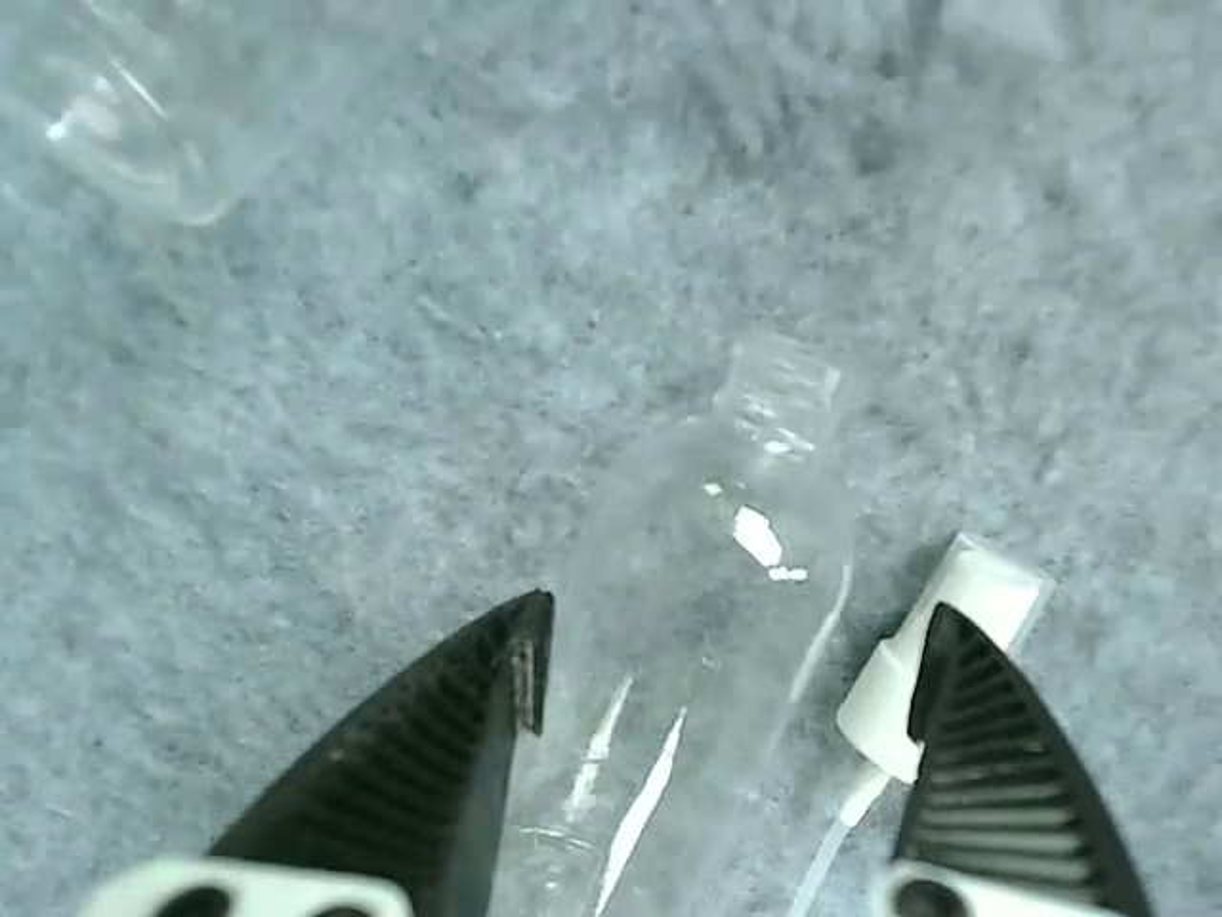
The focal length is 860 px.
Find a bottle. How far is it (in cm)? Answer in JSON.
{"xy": [707, 577], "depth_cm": 15.7}
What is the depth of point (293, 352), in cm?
14.3
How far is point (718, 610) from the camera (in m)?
0.16
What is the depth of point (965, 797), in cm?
8.7
